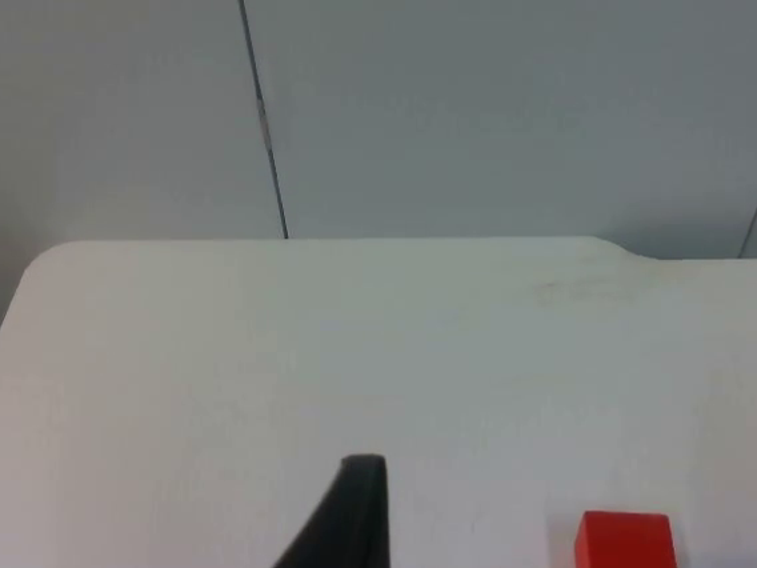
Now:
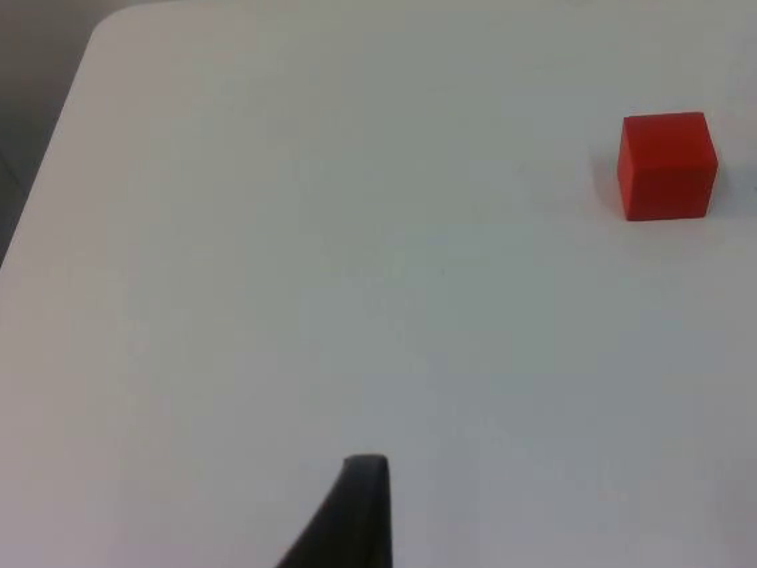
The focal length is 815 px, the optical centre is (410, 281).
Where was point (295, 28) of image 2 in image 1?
[246, 293]
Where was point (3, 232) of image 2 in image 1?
out of view
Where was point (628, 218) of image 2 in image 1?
out of view
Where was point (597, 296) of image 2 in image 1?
out of view
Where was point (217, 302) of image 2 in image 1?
out of view
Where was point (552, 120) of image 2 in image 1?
[509, 459]
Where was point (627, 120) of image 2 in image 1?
[587, 513]
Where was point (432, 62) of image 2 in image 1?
[388, 358]
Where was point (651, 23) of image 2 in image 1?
[618, 335]
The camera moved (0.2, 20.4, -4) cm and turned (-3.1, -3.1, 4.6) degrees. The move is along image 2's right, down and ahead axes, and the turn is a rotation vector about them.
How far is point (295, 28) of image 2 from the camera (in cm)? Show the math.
Same point in image 1: (246, 293)
Lens distortion: small
Without the rotation = (246, 293) rotated by (3.1, 3.1, -4.6) degrees = (291, 260)
Disparity in y = 260 − 28 = 232 px
Pixels from centre = 260 − 281 = -21 px
Depth = (focal length × move down − pixels from centre × move ahead) / disparity = (815 × 20.4 − (-21) × (-4)) / 232 = (16626 − 84) / 232 = 16542 / 232 = 71.3 cm
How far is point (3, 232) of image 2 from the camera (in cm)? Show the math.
Same point in image 1: out of view, so can't triangulate
Estimated depth ≈ 99.2 cm
